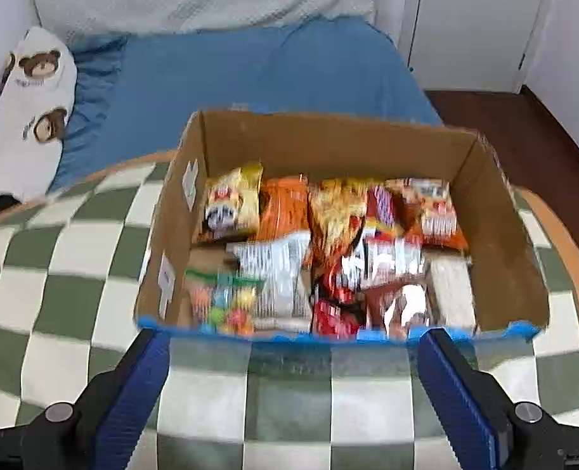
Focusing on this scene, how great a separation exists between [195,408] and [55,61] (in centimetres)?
139.1

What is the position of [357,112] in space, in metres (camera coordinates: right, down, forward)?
(0.208, -0.372, 1.132)

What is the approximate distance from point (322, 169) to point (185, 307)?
228mm

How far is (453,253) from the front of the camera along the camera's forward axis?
446mm

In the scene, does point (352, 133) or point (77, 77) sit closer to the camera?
point (352, 133)

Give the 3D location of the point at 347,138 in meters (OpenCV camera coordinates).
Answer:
(0.066, -0.110, 0.433)

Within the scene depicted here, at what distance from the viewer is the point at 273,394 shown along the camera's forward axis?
1.129 feet

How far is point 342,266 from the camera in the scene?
1.277 feet

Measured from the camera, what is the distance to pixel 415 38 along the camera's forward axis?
5.848ft

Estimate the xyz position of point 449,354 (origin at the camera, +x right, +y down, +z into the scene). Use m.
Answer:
(0.045, 0.034, 0.099)

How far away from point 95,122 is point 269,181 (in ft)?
3.149

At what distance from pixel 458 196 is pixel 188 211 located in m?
0.334

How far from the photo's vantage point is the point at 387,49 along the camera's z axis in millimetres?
1390

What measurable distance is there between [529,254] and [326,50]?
1256 millimetres

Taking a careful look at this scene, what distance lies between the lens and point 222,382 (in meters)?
0.347

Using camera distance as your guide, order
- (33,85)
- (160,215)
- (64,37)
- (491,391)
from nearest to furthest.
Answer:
(491,391) < (160,215) < (33,85) < (64,37)

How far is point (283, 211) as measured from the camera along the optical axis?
1.381 ft

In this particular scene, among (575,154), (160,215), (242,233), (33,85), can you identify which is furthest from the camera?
(575,154)

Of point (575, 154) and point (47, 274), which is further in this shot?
point (575, 154)

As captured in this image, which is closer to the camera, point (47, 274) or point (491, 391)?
point (491, 391)

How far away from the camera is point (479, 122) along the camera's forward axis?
189.6cm

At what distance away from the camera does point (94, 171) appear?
39.82 inches

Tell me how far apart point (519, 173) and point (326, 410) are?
1797 mm
